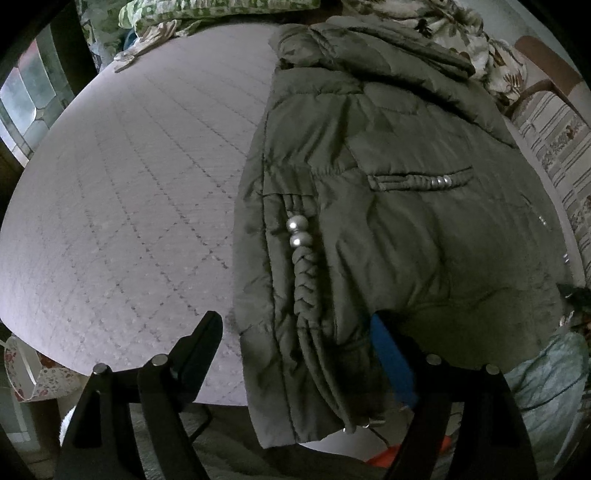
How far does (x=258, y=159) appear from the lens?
132 millimetres

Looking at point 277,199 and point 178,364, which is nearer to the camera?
point 178,364

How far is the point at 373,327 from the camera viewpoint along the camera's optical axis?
10.2cm

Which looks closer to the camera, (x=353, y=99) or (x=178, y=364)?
(x=178, y=364)

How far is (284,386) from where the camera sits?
92 mm

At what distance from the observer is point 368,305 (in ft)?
0.36

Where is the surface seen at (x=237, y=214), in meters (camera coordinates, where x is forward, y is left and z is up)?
(0.124, 0.032, 0.022)

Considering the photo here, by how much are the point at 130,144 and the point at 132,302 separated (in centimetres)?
16.0

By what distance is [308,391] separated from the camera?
0.302 ft

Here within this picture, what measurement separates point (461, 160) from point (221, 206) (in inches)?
8.72

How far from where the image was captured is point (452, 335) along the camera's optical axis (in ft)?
0.34

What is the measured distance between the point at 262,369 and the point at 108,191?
0.19 metres

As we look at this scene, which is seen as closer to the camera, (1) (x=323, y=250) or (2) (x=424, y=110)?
(1) (x=323, y=250)

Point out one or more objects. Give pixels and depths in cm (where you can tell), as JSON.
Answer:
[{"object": "floral cloth", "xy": [476, 33]}, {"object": "pale quilted bed", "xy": [122, 206], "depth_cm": 14.2}, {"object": "olive-green padded jacket", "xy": [388, 206], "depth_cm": 13.1}]

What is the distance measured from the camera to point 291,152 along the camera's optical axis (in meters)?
0.14

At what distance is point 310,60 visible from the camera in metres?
0.19

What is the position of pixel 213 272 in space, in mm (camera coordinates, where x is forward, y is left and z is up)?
(136, 51, -12)

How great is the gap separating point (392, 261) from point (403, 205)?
4.3 centimetres
